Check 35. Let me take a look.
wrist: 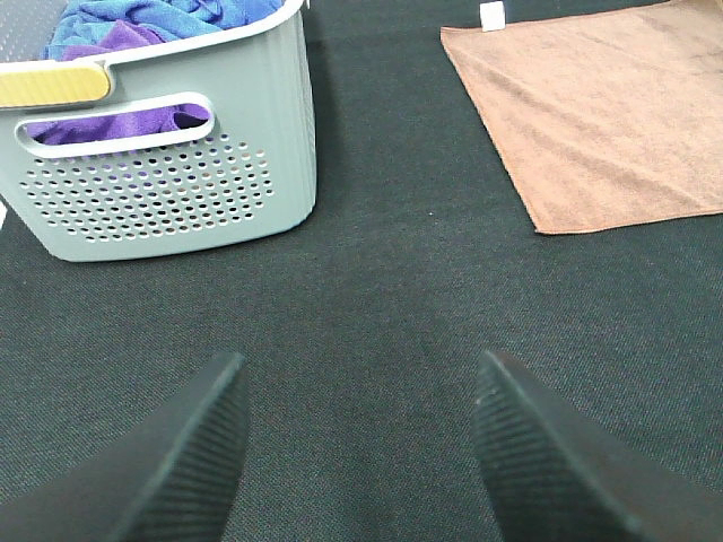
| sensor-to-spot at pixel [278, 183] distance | 0.422 m. |
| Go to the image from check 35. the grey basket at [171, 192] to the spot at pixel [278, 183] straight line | 0.077 m. |
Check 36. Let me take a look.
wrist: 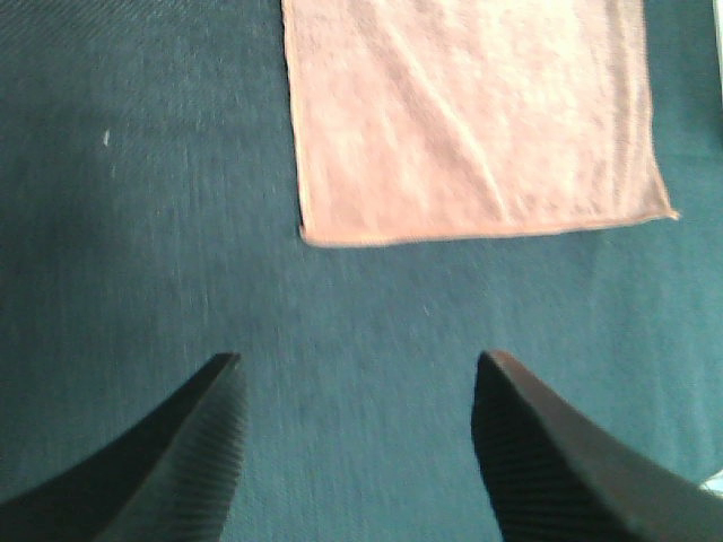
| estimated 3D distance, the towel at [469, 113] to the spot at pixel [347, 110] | 0.088 m. |
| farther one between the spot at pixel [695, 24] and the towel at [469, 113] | The spot at pixel [695, 24]. |
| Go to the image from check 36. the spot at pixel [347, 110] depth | 0.271 m. |
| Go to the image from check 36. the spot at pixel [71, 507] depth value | 0.065 m. |
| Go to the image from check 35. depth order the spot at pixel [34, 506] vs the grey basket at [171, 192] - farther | The grey basket at [171, 192]. |
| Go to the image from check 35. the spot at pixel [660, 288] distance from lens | 0.423 m. |
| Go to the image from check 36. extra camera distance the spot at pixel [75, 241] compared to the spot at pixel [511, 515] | 0.098 m. |
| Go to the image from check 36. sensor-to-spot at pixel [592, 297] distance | 0.394 m. |
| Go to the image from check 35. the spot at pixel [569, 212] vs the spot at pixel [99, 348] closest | The spot at pixel [99, 348]. |
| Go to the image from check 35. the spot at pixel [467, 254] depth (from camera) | 0.451 m. |
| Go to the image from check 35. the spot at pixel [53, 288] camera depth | 0.447 m. |
